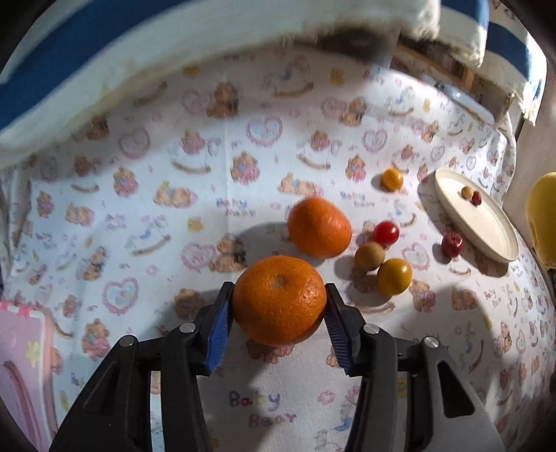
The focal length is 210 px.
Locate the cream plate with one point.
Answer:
(493, 229)

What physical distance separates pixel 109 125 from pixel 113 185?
0.215ft

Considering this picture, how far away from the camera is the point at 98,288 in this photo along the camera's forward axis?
0.127 meters

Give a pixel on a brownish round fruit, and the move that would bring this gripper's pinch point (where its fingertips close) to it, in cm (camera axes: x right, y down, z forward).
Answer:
(369,255), offset (7.0, -1.7, 1.9)

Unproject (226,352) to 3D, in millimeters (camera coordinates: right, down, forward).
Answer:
(-31, 74, 114)

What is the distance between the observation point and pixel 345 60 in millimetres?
146

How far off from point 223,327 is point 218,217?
12.0cm

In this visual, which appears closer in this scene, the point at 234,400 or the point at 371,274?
the point at 234,400

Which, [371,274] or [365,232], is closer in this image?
[371,274]

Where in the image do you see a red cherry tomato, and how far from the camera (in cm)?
(386, 233), 17.0 cm

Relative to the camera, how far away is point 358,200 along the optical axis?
0.727ft

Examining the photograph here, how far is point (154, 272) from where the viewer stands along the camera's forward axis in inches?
5.74

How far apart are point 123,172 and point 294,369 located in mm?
231

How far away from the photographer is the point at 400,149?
0.231 metres

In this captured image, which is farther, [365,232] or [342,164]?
[342,164]

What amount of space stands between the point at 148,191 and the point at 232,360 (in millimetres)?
181

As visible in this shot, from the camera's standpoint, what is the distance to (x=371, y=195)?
23.1cm

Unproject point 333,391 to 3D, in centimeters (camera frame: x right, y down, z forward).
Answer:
(3.4, 9.8, 10.0)

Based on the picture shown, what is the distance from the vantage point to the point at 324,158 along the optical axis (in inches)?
8.88

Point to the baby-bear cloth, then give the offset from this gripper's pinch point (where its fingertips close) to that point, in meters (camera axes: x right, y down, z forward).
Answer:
[138, 216], offset (-0.140, -0.051, 0.053)

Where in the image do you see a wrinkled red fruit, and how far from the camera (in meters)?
[451, 244], 0.164 meters

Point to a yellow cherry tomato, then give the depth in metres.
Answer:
(394, 276), 0.134 metres

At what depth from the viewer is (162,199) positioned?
196 millimetres
